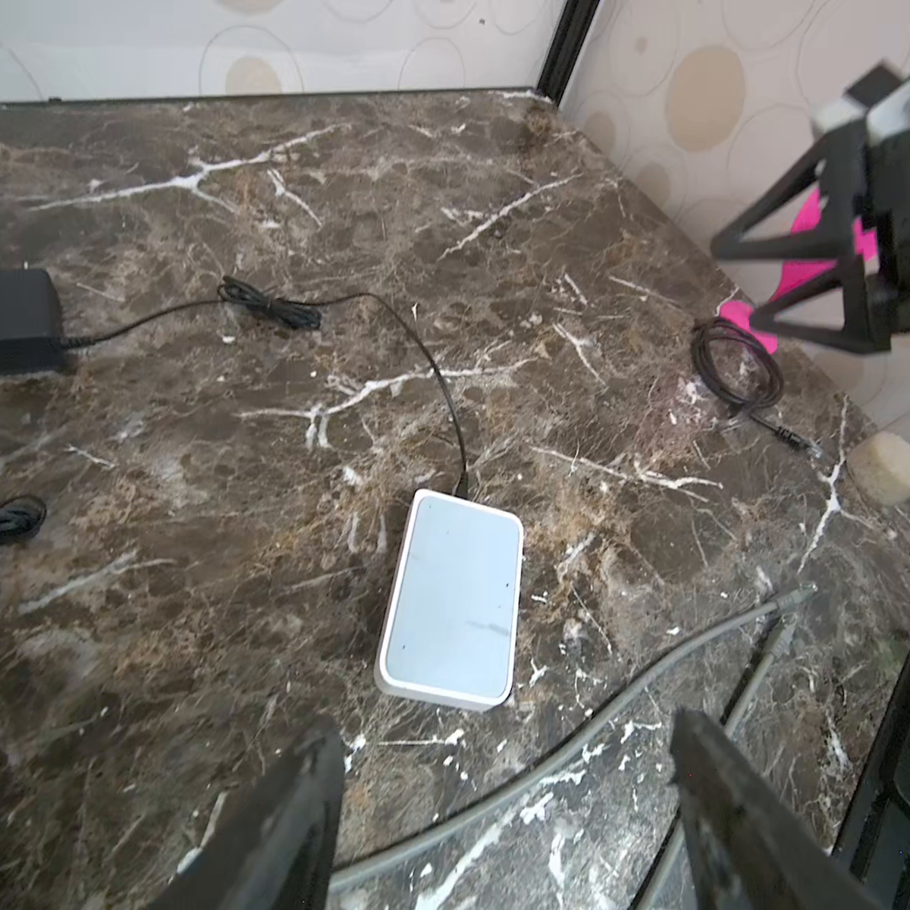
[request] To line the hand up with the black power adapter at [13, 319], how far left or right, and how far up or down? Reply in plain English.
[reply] You'd go 255 millimetres left and 28 millimetres up.
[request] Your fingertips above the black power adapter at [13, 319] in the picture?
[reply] No.
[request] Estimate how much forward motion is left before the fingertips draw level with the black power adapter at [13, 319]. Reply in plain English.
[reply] That'd be 210 millimetres.
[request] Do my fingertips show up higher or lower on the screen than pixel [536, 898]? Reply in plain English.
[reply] In the picture, the fingertips appear higher than pixel [536, 898].
